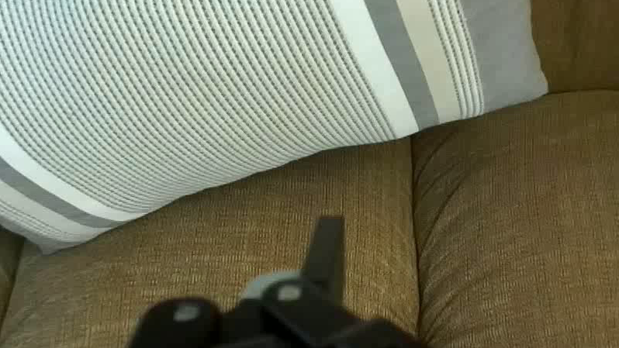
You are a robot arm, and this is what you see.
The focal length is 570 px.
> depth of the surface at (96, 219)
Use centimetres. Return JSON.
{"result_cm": 66.5}
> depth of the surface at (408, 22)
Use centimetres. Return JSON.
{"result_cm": 48.9}
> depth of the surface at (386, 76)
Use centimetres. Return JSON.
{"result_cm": 53.0}
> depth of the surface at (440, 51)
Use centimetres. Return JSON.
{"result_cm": 52.0}
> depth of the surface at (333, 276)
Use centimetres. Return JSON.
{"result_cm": 13.0}
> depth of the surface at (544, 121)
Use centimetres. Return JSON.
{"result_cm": 80.5}
